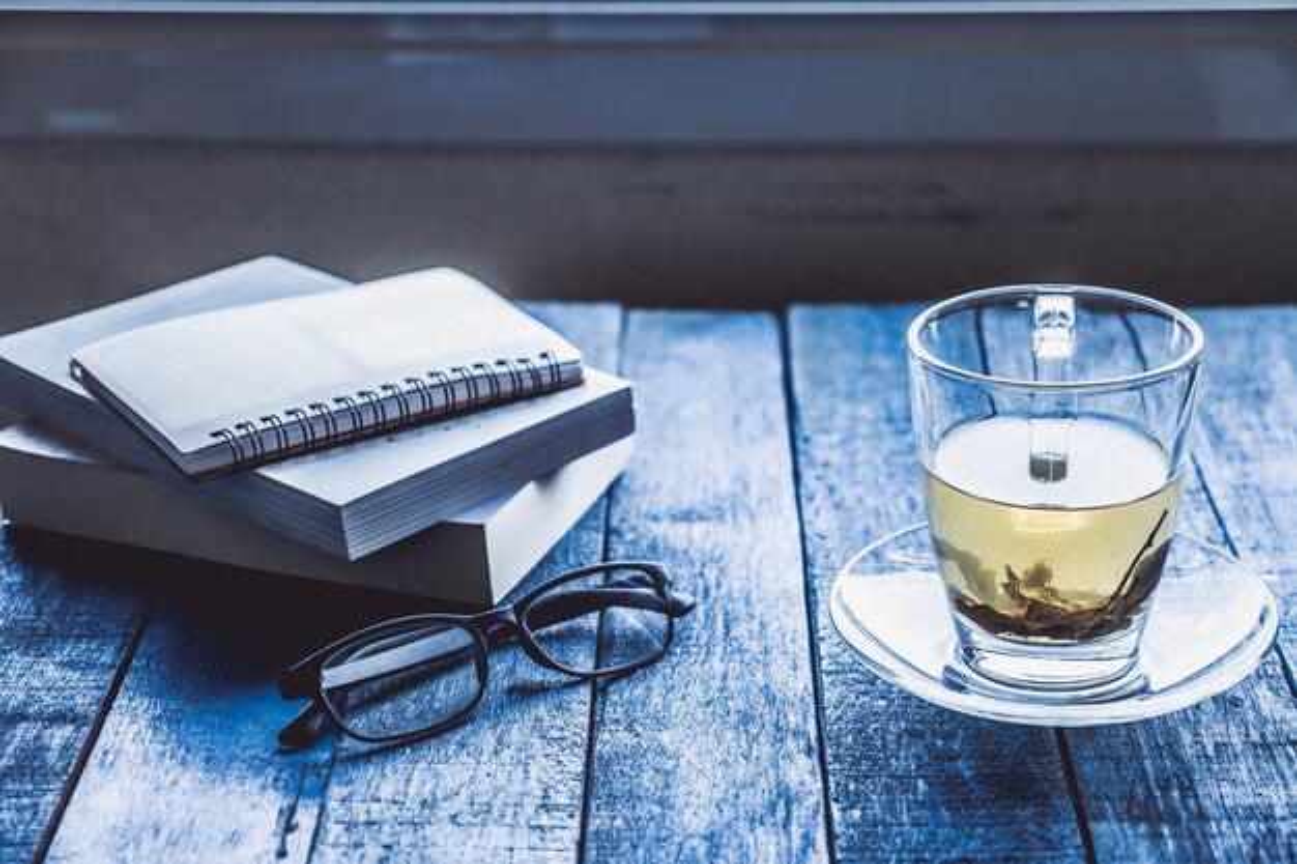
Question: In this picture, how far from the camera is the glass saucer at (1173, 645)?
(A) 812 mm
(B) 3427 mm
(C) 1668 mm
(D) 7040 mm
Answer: A

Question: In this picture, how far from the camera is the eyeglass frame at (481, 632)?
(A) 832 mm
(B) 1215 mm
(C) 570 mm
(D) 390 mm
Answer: A

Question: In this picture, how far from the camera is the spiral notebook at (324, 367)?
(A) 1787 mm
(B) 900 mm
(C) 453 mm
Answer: B

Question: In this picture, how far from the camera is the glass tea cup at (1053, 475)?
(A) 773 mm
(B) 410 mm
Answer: A

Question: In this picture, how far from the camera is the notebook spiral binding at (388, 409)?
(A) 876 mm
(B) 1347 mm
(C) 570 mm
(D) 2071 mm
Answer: A

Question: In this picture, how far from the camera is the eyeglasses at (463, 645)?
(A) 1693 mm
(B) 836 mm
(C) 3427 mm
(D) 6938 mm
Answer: B

